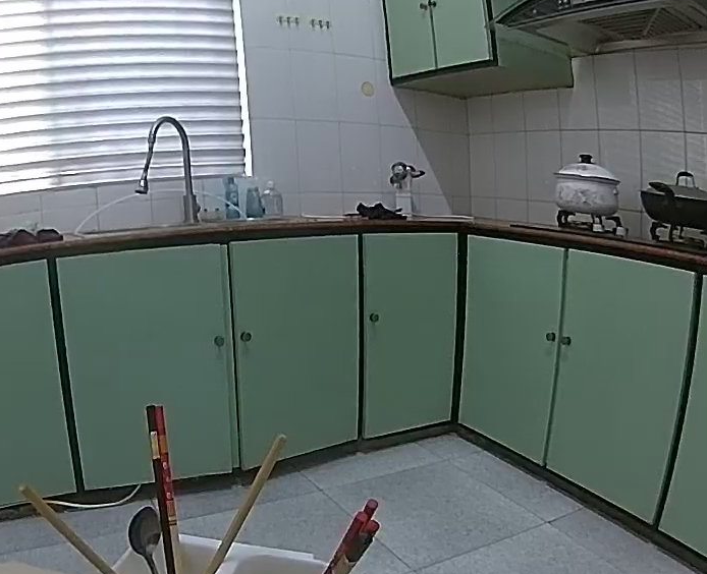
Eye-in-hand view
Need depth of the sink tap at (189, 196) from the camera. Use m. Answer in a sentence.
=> In this image, the depth of the sink tap at (189, 196) is roughly 2.079 m.
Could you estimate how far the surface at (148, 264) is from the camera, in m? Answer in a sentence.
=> In camera coordinates, the surface at (148, 264) has a depth of 1.600 m.
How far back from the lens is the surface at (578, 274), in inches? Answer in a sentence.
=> The surface at (578, 274) appears at a camera distance of 69.4 in.
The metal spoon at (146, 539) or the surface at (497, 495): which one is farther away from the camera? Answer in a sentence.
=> Of the metal spoon at (146, 539) and the surface at (497, 495), the one with the larger depth is the surface at (497, 495).
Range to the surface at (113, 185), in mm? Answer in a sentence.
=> From where the picture was taken, the surface at (113, 185) is about 2063 mm away.
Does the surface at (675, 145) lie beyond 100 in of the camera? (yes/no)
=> no
